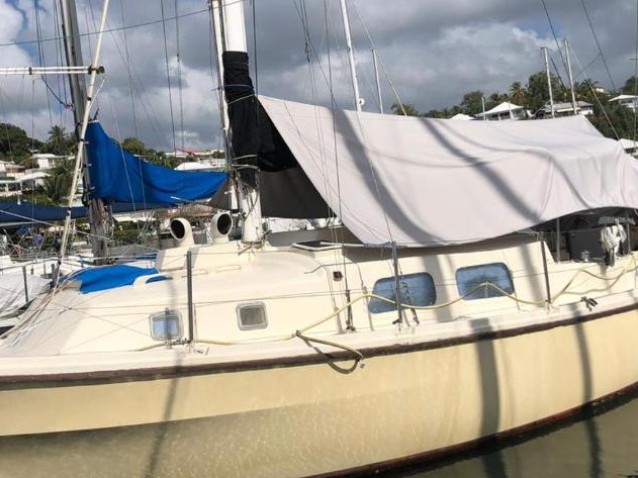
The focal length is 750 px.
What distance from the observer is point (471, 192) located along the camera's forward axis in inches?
328

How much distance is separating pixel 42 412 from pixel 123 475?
0.96 meters

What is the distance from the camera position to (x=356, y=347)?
264 inches

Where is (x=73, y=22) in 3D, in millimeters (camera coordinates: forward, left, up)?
(11362, 3799, 3353)

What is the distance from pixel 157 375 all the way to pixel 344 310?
6.54 ft

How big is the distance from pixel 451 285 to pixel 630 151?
27.2 ft

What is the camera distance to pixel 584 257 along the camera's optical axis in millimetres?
9340

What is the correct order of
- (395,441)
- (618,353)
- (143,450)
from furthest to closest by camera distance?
(618,353) > (395,441) > (143,450)

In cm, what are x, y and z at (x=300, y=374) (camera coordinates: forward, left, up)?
(653, 16, -118)

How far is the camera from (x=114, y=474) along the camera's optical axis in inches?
244

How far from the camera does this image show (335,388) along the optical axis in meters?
6.71

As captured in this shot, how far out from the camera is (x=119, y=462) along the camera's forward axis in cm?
615

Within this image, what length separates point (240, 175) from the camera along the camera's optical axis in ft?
27.1

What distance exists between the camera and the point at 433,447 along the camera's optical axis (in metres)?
7.58

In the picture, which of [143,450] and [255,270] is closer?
[143,450]

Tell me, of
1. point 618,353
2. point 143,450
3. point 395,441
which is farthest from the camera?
point 618,353

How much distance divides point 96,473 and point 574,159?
6.27 meters

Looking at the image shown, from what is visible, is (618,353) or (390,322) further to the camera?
(618,353)

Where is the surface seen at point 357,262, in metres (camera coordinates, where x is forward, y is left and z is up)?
(7.56, -0.38, -0.23)

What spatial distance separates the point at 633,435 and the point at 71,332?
6137 mm

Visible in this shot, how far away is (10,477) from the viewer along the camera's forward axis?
19.5 ft

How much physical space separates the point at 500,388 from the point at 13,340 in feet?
15.9
